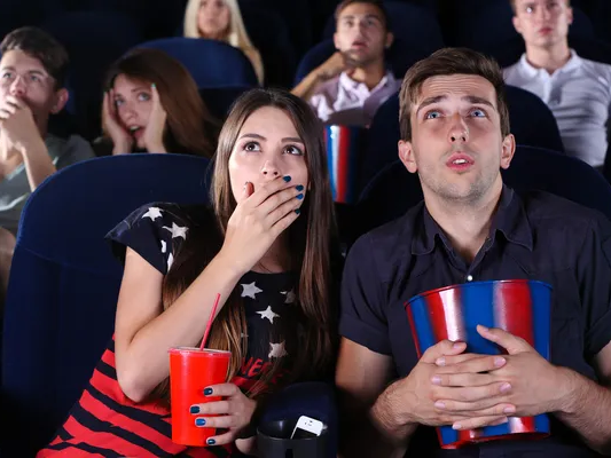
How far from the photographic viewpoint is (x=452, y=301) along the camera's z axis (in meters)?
0.80

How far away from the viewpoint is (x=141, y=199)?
1200 mm

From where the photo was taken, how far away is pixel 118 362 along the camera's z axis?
1004 millimetres

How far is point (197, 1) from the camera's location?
9.24ft

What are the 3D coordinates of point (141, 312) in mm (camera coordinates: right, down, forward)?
(-198, 100, 1024)

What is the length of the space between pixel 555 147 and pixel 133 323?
30.2 inches

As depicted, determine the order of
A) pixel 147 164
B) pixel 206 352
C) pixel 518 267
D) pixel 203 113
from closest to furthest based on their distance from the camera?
pixel 206 352 < pixel 518 267 < pixel 147 164 < pixel 203 113

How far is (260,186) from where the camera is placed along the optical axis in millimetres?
1055

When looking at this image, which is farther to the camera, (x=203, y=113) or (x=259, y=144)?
(x=203, y=113)

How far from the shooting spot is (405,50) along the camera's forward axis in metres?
2.31

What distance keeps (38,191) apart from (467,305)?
643 millimetres

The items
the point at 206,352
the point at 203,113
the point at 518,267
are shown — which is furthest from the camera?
the point at 203,113

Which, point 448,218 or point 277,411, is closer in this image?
point 277,411

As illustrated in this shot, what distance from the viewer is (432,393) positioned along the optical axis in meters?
0.86

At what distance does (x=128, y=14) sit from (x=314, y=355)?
249 centimetres

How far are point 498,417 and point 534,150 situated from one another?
0.52 meters

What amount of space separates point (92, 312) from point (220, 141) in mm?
288

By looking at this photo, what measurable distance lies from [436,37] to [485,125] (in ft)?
5.69

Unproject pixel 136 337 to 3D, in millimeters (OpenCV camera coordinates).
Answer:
(-197, 126, 992)

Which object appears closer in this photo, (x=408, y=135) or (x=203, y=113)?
(x=408, y=135)

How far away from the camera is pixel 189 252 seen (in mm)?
1064

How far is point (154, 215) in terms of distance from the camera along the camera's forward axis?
1.07 metres

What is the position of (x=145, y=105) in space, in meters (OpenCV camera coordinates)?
(-0.34, -0.26, 1.82)
